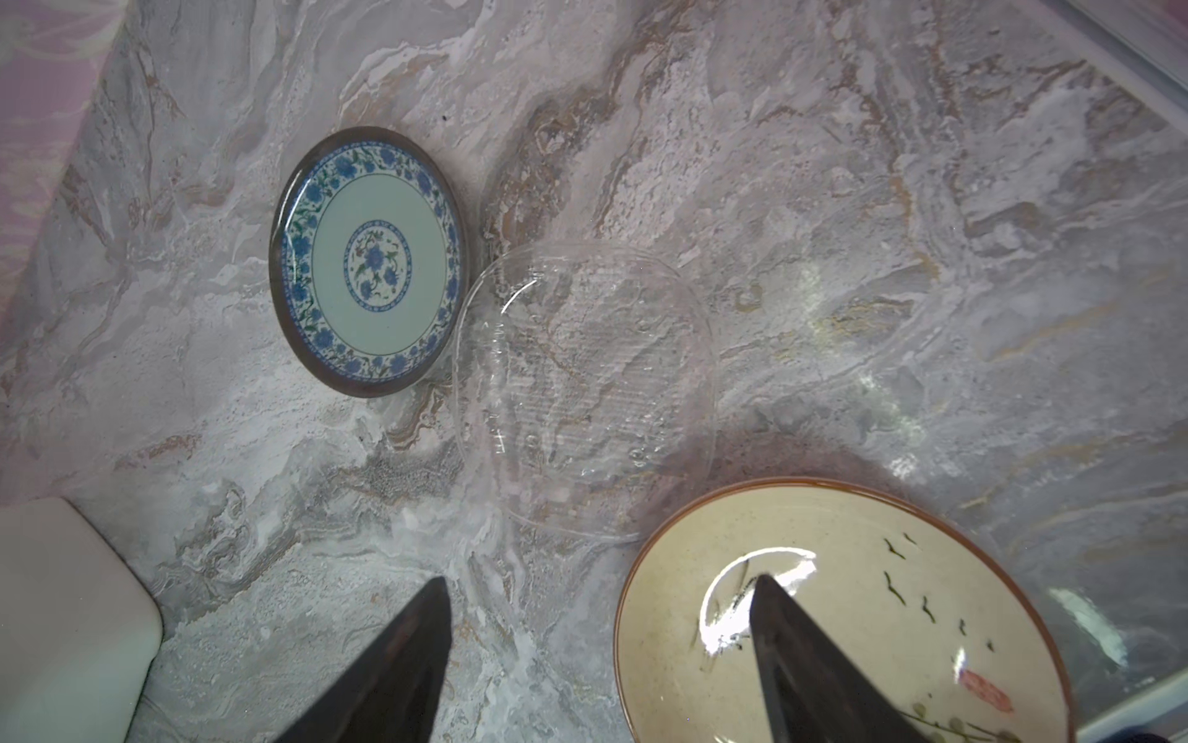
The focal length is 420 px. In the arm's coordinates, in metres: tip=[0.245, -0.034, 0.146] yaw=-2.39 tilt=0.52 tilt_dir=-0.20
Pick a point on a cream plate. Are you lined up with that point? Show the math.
Cream plate: at (836, 612)
Where the gripper would land: (671, 450)
Error right in the picture ~ 0.080 m
Error up in the picture ~ -0.069 m
Picture right, in the arm's axes = (cos(yaw), sin(yaw)) = (cos(-2.39), sin(-2.39)) = (-0.731, -0.683)
Picture up, in the arm's axes = (-sin(yaw), cos(yaw)) = (0.683, -0.731)
Move = error right * picture right + error up * picture up = 0.080 * (-0.731, -0.683) + (-0.069) * (0.683, -0.731) = (-0.106, -0.004) m
Goal = tip + move = (0.245, -0.034) + (-0.106, -0.004) = (0.139, -0.038) m
Length of the move = sqrt((-0.106)**2 + (-0.004)**2) = 0.106 m
Lined up (within 0.02 m)? 0.106 >= 0.02, so no
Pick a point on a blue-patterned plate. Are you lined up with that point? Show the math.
Blue-patterned plate: at (370, 260)
Where the gripper would land: (671, 450)
Error right in the picture ~ -0.194 m
Error up in the picture ~ 0.103 m
Picture right, in the arm's axes = (cos(yaw), sin(yaw)) = (cos(-2.39), sin(-2.39)) = (-0.731, -0.683)
Picture up, in the arm's axes = (-sin(yaw), cos(yaw)) = (0.683, -0.731)
Move = error right * picture right + error up * picture up = -0.194 * (-0.731, -0.683) + 0.103 * (0.683, -0.731) = (0.212, 0.057) m
Goal = tip + move = (0.245, -0.034) + (0.212, 0.057) = (0.457, 0.023) m
Length of the move = sqrt(0.212**2 + 0.057**2) = 0.220 m
Lined up (within 0.02 m)? 0.220 >= 0.02, so no
